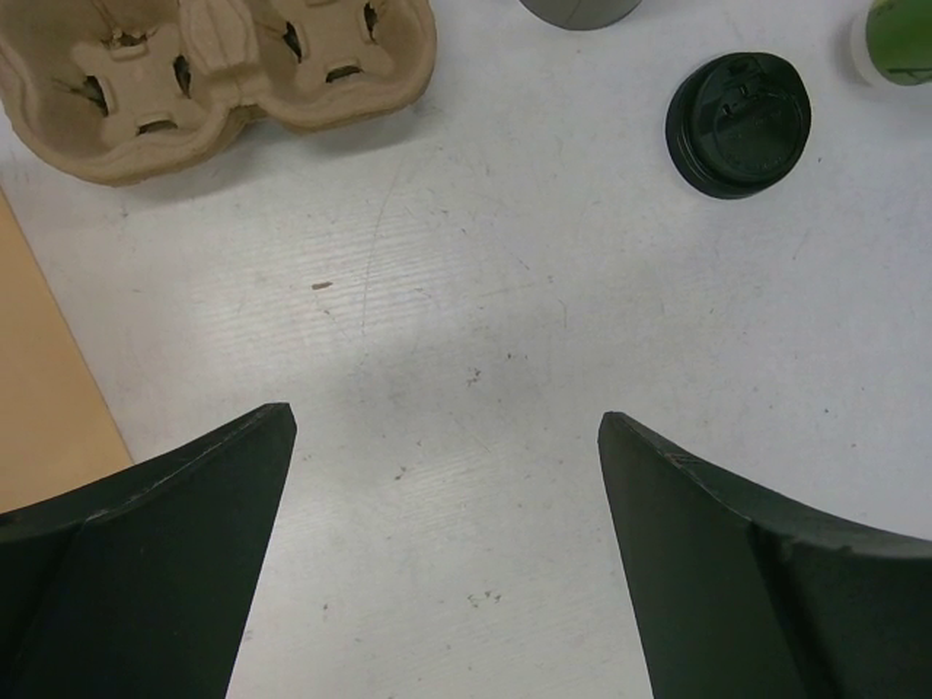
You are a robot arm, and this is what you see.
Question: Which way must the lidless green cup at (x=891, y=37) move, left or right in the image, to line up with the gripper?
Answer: left

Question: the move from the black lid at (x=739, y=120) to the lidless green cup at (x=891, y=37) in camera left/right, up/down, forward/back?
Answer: 3.6 inches to the right / 1.9 inches up / 0.2 inches back

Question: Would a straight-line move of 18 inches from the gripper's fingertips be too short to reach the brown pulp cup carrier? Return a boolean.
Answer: false

